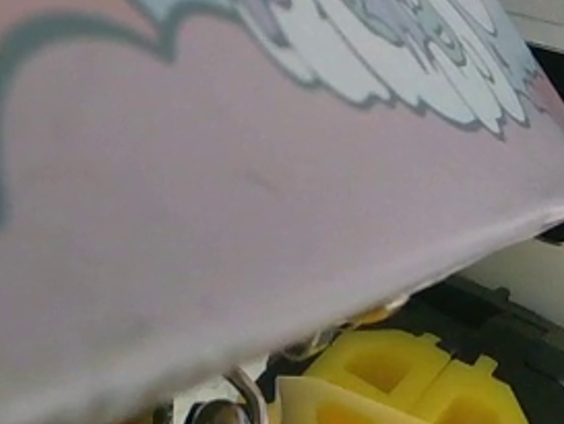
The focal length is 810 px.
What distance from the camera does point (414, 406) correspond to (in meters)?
0.150

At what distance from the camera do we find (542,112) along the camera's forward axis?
140mm

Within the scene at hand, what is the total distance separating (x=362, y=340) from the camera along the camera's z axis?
0.535ft

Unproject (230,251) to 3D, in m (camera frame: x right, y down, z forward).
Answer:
(-0.004, 0.003, 0.057)

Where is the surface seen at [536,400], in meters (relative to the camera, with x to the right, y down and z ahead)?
(0.045, 0.033, 0.153)

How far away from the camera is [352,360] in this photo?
15.8cm

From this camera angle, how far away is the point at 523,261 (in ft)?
0.599

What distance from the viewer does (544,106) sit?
0.468 ft

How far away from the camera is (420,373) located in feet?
0.514

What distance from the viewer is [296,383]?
91 mm

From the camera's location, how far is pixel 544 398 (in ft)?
0.505

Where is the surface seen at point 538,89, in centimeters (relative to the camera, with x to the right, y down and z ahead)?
(4.5, -2.2, 14.5)
